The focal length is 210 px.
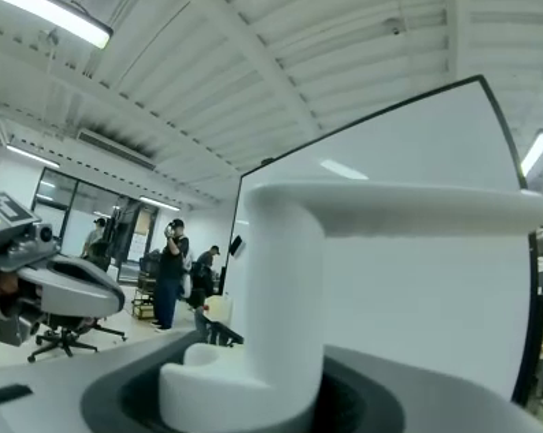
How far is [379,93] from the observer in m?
1.800

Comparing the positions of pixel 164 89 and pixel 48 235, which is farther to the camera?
pixel 164 89

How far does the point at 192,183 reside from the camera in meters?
4.106

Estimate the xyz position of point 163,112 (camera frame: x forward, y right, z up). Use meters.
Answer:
(2.275, -1.341, 1.360)

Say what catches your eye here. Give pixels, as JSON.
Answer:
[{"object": "white handle", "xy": [278, 294]}]

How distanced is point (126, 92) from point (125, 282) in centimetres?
375.1

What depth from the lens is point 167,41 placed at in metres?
1.355

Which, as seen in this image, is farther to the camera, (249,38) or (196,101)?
(196,101)

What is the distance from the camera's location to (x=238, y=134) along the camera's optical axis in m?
2.705

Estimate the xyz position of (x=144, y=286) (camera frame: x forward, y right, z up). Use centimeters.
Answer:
(300.4, -216.2, -119.7)

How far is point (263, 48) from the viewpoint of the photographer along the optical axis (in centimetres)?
146.1

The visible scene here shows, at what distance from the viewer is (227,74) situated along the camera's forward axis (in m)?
1.763

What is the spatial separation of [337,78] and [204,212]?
11.603 feet

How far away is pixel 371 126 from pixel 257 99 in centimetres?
177.6

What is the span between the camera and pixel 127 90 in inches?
72.86

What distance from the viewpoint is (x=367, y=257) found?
563mm

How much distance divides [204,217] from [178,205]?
634 millimetres

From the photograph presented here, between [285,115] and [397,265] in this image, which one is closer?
[397,265]
